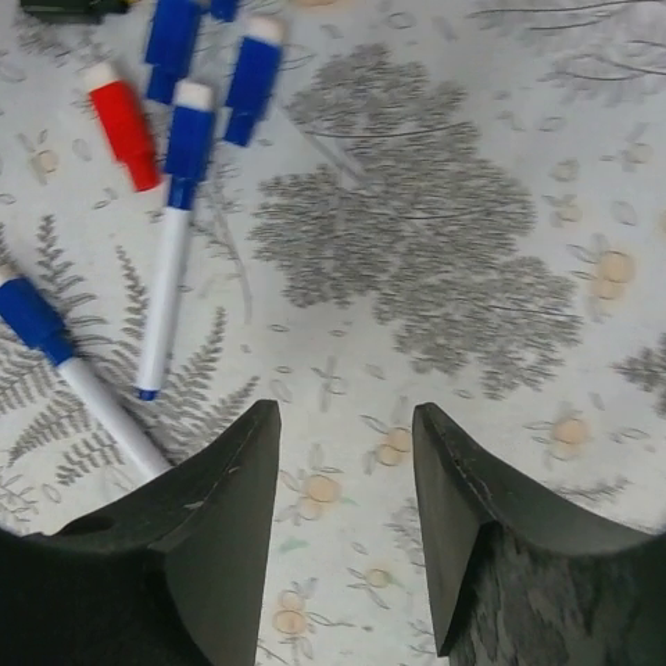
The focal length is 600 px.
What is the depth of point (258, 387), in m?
0.224
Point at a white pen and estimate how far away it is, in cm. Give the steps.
Location: (190, 132)
Edges: (152, 398), (198, 84)
Size in the image = √((198 − 152)² + (398 − 84)²) = 317 px
True size ≈ 11.0 cm
Distance from the camera = focal length × true size ÷ size in the image = 600 × 11.0 ÷ 317 = 20.8 cm
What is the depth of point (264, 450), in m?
0.121
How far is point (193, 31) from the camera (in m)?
0.194
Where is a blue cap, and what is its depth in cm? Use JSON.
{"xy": [14, 299], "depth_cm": 21.3}
